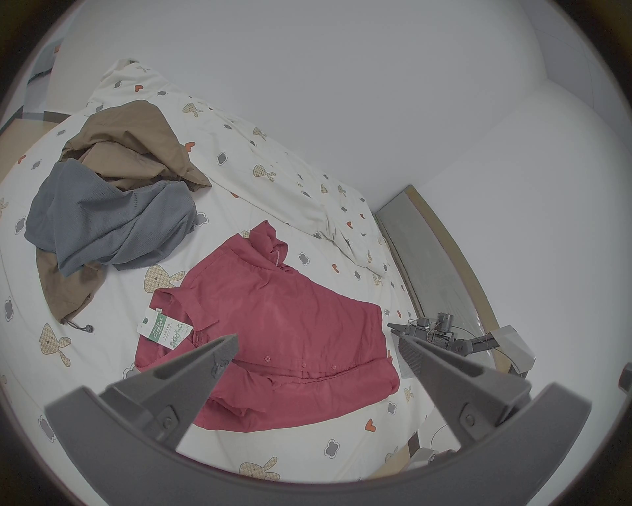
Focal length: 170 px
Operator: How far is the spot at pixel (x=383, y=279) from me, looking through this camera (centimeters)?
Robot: about 86.7 cm
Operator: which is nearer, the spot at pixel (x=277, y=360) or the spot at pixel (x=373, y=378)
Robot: the spot at pixel (x=277, y=360)
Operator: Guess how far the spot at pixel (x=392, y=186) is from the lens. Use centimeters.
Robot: about 126.3 cm
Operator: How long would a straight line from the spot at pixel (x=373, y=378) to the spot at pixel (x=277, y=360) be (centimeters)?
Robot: about 30.7 cm
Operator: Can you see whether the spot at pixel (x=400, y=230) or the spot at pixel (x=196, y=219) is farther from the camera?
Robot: the spot at pixel (x=400, y=230)
